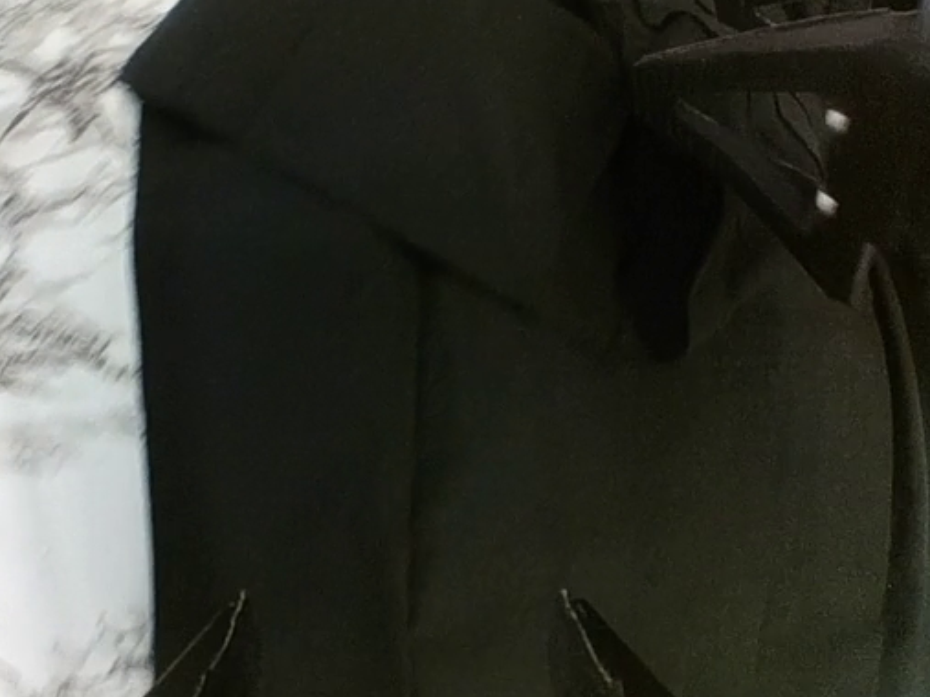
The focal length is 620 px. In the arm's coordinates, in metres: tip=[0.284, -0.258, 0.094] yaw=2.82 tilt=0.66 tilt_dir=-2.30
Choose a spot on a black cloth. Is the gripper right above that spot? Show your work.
Black cloth: pixel (481, 356)
Where the gripper would land: (328, 549)
Offset right in the image ≈ 0.049 m
Offset up in the image ≈ 0.055 m
Image right, in the arm's axes = (cos(yaw), sin(yaw)) = (cos(2.82), sin(2.82)) = (-0.949, 0.316)
Image up, in the arm's axes = (-sin(yaw), cos(yaw)) = (-0.316, -0.949)
Move = offset right × image right + offset up × image up = 0.049 × (-0.949, 0.316) + 0.055 × (-0.316, -0.949) = (-0.064, -0.037) m
Target = tip + move = (0.284, -0.258) + (-0.064, -0.037) = (0.220, -0.295) m
Length of the move = √((-0.064)² + (-0.037)²) = 0.074 m
Lined up (within 0.02 m)? 0.074 ≥ 0.02, so no
